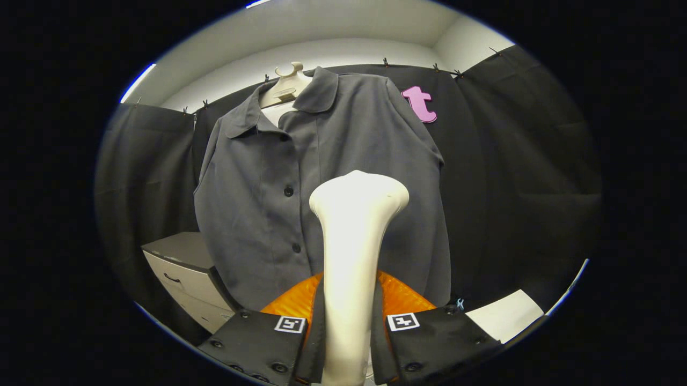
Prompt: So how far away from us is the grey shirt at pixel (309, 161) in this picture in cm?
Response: about 28.6 cm

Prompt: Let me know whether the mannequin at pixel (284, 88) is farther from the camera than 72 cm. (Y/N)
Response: N

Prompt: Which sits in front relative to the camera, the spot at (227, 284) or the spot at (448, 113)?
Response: the spot at (227, 284)

